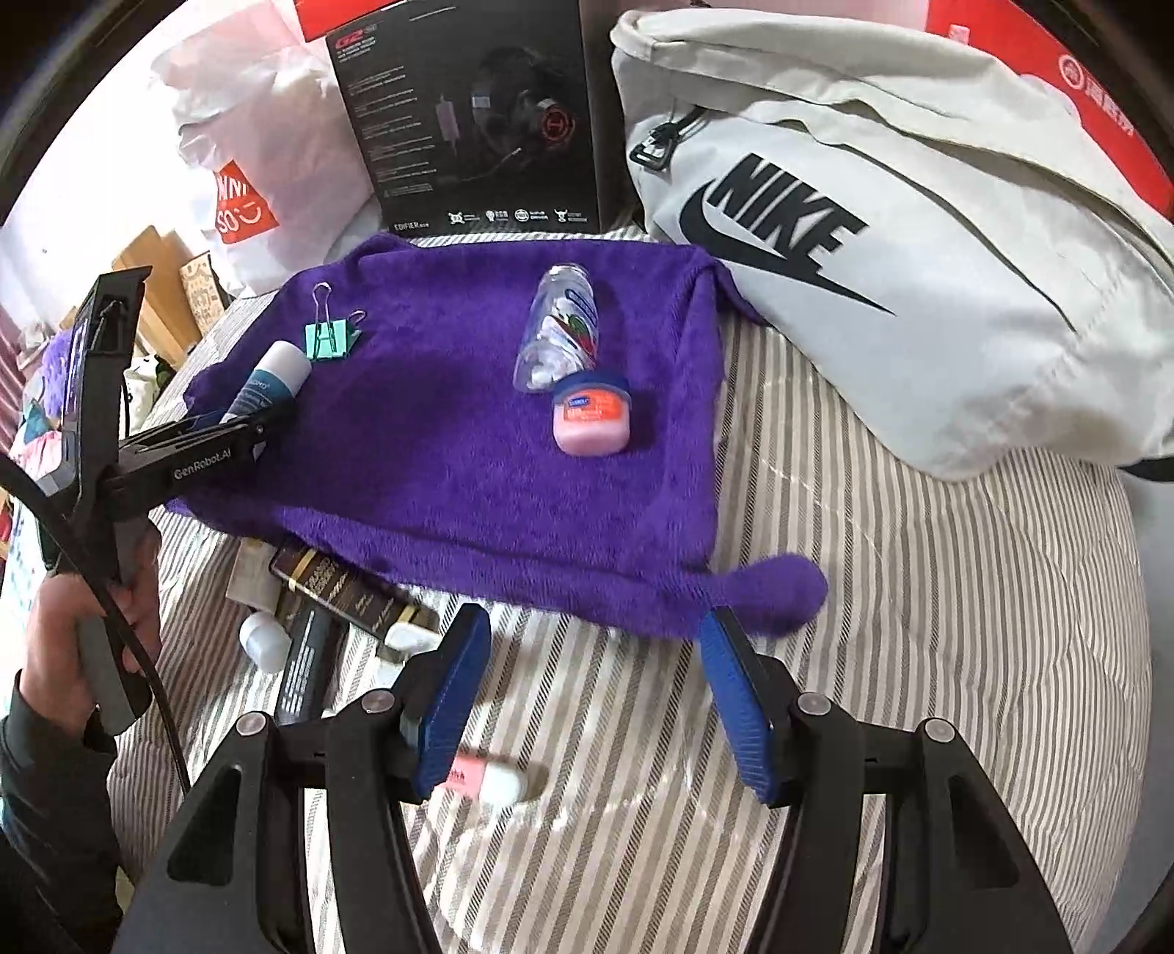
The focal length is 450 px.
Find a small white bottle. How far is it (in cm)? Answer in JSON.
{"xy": [264, 642], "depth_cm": 15.3}
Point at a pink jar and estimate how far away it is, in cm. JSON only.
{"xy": [593, 419], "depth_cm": 19.0}
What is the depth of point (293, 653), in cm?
15.8
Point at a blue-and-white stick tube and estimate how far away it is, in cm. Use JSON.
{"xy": [268, 382], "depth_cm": 21.7}
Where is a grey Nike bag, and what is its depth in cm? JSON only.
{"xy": [918, 257], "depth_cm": 12.6}
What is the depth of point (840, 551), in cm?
17.6
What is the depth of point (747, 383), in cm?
22.6
